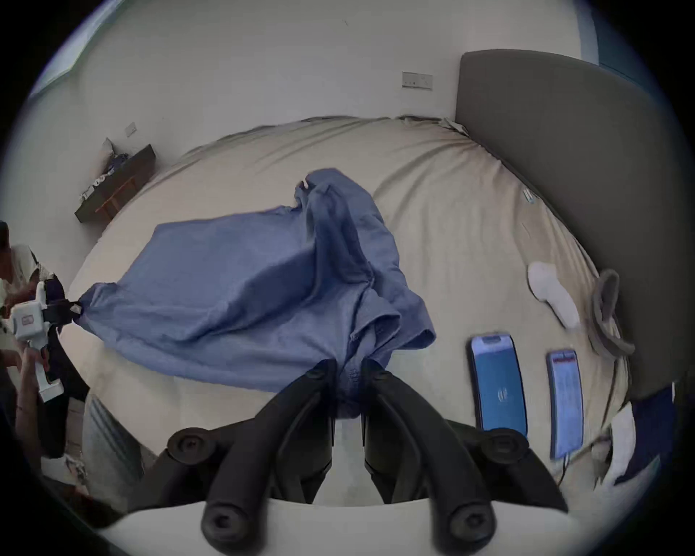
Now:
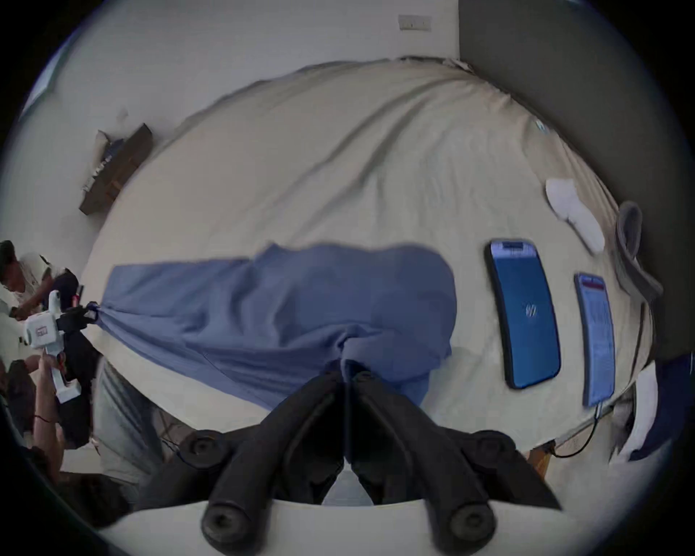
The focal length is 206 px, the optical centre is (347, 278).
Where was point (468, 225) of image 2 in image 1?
[455, 319]
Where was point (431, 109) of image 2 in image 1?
[428, 184]
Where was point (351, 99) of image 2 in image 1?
[353, 166]
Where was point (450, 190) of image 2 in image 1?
[441, 283]
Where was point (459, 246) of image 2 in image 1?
[445, 340]
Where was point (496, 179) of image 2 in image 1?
[484, 267]
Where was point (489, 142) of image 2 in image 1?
[480, 223]
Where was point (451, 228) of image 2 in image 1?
[439, 324]
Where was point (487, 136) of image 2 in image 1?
[478, 215]
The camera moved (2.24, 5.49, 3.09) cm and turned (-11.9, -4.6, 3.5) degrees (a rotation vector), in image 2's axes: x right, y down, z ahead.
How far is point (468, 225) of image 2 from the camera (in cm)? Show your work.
Same point in image 1: (455, 319)
Lens distortion: too large to triangulate
Depth ≈ 20.3 cm
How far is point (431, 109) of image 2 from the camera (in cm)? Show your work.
Same point in image 1: (428, 184)
Lens distortion: too large to triangulate
Depth ≈ 32.7 cm
